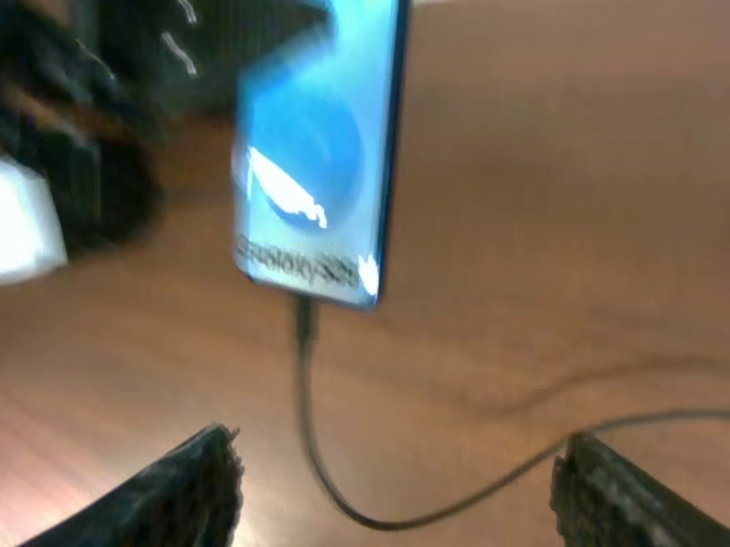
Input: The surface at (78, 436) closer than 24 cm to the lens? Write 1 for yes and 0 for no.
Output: 0
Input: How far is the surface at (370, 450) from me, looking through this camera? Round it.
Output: Approximately 41 cm
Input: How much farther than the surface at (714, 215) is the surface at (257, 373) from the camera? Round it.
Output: Approximately 14 cm
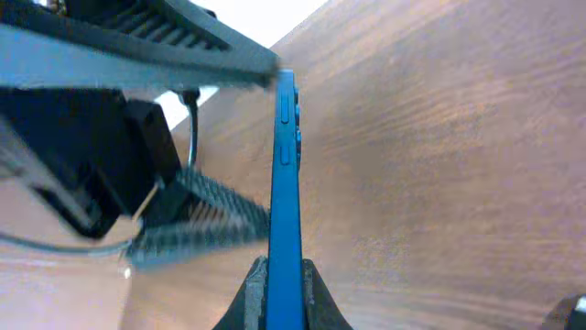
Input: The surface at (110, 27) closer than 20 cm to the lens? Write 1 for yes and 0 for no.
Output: 1
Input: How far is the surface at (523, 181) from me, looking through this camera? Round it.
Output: Approximately 18 cm
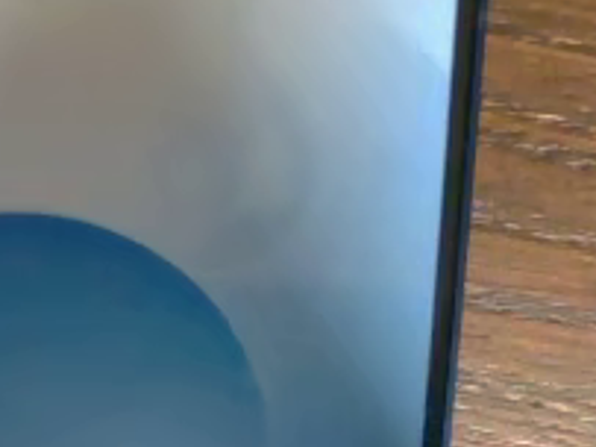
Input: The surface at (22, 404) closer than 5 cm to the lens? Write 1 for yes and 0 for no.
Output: 0
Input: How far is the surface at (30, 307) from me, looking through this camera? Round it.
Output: Approximately 8 cm
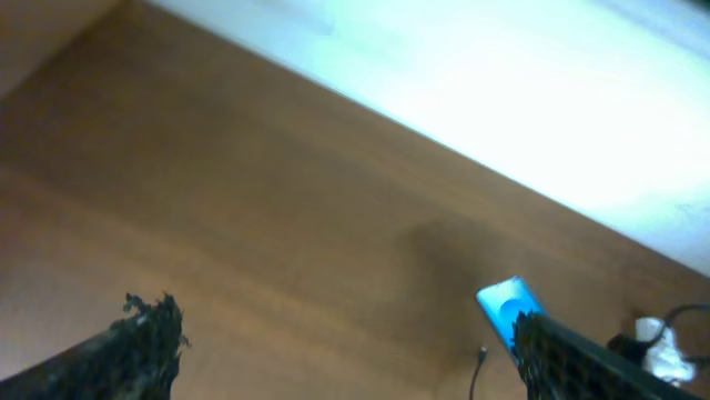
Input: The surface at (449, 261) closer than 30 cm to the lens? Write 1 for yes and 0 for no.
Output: 0
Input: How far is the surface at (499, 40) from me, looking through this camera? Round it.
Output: Approximately 56 cm
